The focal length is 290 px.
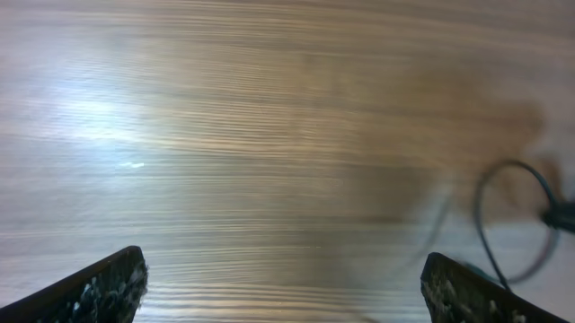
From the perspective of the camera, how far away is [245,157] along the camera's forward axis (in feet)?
0.888

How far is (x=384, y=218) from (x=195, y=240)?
0.181m

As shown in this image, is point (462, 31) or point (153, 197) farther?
point (462, 31)

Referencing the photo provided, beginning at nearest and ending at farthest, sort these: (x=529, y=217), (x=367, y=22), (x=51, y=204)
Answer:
(x=51, y=204) < (x=367, y=22) < (x=529, y=217)

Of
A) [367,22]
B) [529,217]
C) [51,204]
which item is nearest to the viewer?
[51,204]

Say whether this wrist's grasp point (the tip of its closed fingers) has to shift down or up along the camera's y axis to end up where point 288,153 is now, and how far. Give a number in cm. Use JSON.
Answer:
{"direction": "up", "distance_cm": 4.1}

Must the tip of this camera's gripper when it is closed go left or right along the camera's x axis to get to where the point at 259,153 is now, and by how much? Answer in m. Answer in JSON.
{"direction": "left", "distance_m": 0.026}

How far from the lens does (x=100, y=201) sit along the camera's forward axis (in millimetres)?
252

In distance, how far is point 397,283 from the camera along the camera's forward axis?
0.953 feet

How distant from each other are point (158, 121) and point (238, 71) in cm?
8.5

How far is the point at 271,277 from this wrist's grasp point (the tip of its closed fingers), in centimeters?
19.3

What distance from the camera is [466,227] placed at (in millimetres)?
302

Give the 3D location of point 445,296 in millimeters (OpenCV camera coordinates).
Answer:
(45, 39, 83)

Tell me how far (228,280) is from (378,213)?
0.514 feet

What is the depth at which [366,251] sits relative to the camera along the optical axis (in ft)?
0.938

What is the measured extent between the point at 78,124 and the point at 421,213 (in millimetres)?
332

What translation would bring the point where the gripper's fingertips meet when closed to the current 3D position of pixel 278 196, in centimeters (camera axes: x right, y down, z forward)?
(-0.9, -0.1, 17.9)

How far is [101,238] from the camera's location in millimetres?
252

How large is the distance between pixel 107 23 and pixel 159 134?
10.8 cm

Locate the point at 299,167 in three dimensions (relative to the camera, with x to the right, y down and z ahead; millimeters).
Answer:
(11, 5, 278)

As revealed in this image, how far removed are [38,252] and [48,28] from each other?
19.3cm

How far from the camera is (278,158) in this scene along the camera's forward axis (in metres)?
0.275

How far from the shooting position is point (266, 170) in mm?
273

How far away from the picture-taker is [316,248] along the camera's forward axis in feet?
0.916

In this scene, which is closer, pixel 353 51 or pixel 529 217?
pixel 353 51

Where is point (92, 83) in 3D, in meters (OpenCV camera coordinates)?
(-0.171, -0.069, 0.253)
